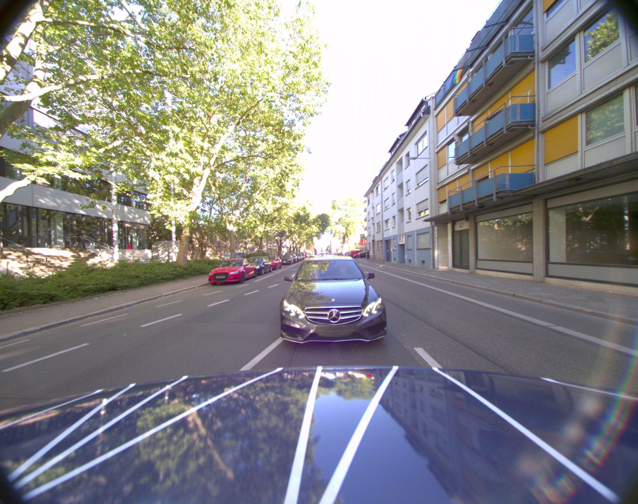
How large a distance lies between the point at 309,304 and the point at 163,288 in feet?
36.2

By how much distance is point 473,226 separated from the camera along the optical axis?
42.5ft

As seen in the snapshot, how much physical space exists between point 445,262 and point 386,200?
1613 cm

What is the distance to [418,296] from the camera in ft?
27.6

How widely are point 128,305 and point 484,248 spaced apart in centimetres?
1699

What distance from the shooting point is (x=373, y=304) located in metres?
3.83

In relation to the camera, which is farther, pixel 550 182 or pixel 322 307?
pixel 550 182

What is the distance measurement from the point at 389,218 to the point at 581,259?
18.4 meters

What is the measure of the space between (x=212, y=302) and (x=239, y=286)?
3.99 meters

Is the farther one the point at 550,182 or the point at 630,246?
the point at 630,246

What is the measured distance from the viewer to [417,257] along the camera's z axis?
68.2 feet

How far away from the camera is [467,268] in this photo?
1366cm

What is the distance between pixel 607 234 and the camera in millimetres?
12688

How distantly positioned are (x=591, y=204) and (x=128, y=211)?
115 feet

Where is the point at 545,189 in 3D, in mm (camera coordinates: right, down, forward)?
(7794, -2231, 7756)

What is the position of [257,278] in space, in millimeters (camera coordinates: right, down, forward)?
(-4416, 1701, 15796)

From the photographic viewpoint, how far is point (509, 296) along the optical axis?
780 centimetres

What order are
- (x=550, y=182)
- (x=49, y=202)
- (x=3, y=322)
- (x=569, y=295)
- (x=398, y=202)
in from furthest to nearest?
(x=398, y=202), (x=49, y=202), (x=550, y=182), (x=569, y=295), (x=3, y=322)

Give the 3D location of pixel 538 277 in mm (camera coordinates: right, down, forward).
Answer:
(8793, 916, 9015)

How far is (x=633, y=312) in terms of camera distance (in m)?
5.40

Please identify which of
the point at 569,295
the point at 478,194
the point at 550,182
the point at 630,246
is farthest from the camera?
the point at 630,246

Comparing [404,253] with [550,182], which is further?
[404,253]

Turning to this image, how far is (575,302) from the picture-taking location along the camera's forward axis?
6.48 m
